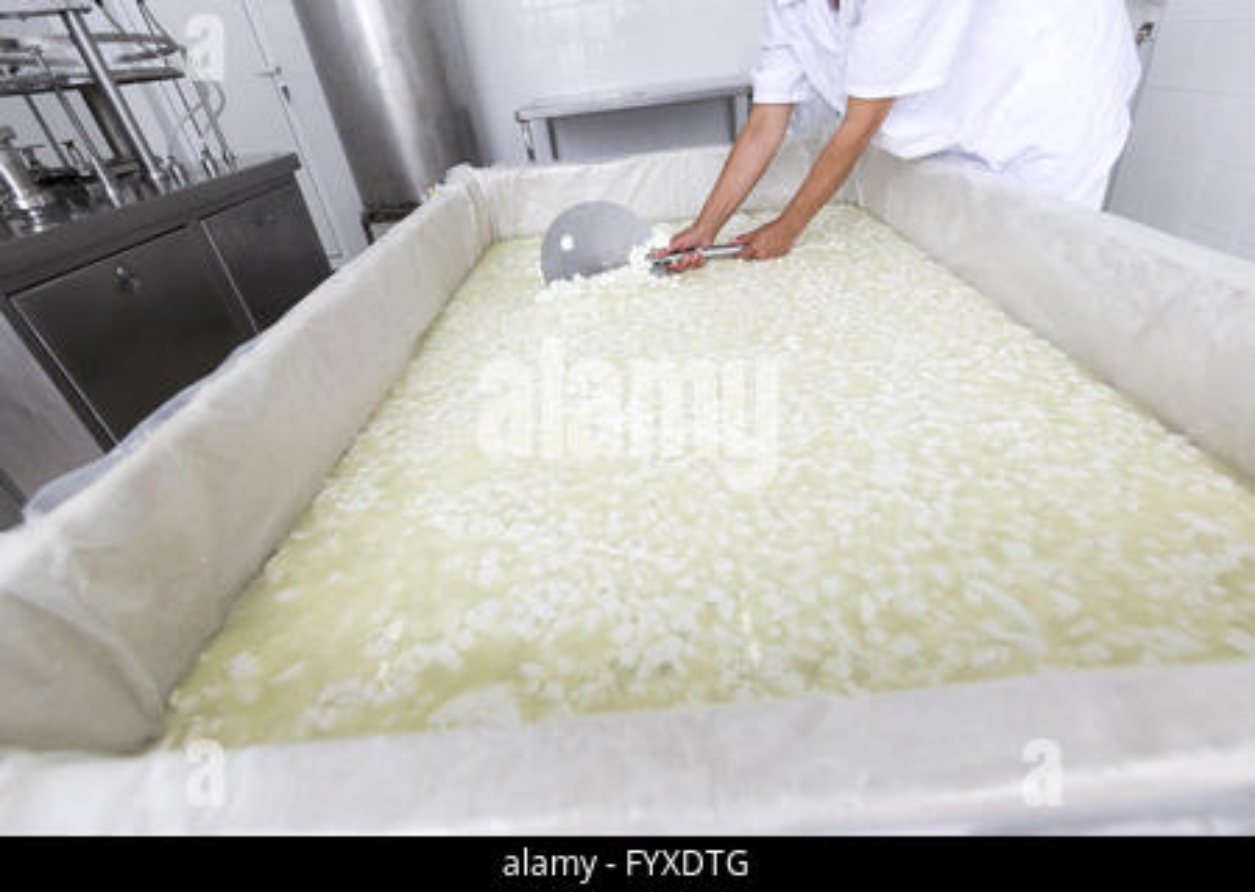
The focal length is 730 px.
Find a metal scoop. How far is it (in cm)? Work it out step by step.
Location: (606, 243)
Edges: (545, 243), (743, 249)
Span in the image = √((743 − 545)² + (249 − 243)²) = 198 px
Physical span ≈ 39.5 cm
Distance from the camera = focal length × physical span / span in the image = 730 × 39.5 / 198 = 145.6 cm
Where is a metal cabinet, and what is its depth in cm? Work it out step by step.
Location: (138, 324)
Edges: (54, 358), (230, 291)
Span in the image = √((230 − 54)² + (358 − 291)²) = 188 px
Physical span ≈ 42.6 cm
Distance from the camera = focal length × physical span / span in the image = 730 × 42.6 / 188 = 165.4 cm
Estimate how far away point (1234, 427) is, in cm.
80.6
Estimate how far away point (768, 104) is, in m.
1.63
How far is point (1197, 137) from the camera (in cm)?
195.0
